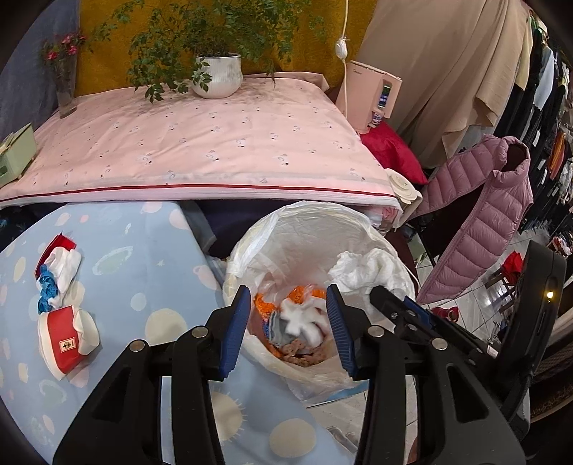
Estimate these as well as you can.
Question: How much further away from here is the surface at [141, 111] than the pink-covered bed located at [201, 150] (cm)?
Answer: 9.7 cm

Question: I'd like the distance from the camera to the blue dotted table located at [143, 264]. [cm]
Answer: 24.3 cm

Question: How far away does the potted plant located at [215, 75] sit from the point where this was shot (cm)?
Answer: 47.5 cm

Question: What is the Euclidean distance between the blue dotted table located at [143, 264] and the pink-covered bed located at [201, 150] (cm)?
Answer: 22.5 cm

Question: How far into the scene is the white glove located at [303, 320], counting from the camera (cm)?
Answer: 36.2 cm

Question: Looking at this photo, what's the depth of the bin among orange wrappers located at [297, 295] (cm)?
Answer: 41.6 cm

